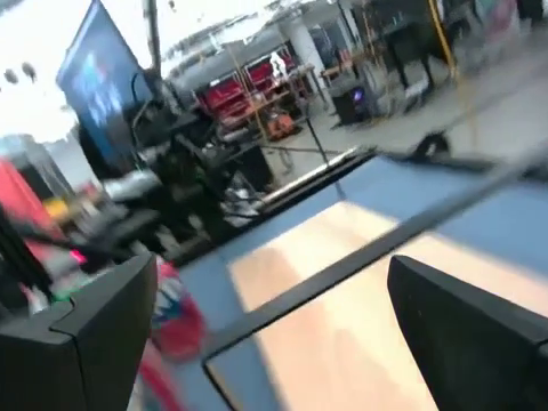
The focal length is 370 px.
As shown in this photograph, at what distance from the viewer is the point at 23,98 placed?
3.427 meters

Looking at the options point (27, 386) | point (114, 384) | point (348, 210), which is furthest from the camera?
point (348, 210)

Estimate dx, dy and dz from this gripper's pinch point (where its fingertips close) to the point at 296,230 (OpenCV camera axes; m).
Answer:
(0.027, 0.016, 0.415)

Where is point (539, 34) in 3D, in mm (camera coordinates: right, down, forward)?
(2816, -1819, 4107)

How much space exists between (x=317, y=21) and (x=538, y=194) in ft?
14.573

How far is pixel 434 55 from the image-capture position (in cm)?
391.5

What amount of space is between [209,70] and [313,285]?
14.767 ft

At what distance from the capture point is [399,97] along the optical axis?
408.4cm

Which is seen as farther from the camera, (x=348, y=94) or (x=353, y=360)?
(x=348, y=94)

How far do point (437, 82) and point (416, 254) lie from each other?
4229mm

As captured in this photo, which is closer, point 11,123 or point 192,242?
point 192,242

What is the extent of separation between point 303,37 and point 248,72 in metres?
0.762

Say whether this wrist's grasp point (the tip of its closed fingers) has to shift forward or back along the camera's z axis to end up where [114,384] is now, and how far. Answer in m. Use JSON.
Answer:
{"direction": "back", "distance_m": 0.037}

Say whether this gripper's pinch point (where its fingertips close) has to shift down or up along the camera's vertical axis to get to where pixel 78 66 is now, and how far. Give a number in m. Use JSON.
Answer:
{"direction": "up", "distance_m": 0.491}

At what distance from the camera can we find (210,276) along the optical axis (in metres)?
0.572

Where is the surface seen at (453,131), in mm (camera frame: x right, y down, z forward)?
(1450, -597, 3088)

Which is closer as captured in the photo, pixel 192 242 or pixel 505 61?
pixel 192 242

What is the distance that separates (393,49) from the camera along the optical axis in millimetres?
3899

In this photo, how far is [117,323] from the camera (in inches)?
2.85

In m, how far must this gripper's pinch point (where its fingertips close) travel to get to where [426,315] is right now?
0.040

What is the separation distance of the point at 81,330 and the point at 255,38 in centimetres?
464.3

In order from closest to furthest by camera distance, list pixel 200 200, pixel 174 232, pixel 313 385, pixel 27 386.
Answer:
1. pixel 27 386
2. pixel 313 385
3. pixel 200 200
4. pixel 174 232

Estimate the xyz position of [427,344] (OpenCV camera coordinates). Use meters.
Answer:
(0.035, 0.032, 0.088)

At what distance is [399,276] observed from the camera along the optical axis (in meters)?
0.101

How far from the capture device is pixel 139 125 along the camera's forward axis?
0.558 meters

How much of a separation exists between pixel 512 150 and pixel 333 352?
2.581 meters

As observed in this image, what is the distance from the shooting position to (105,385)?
69mm
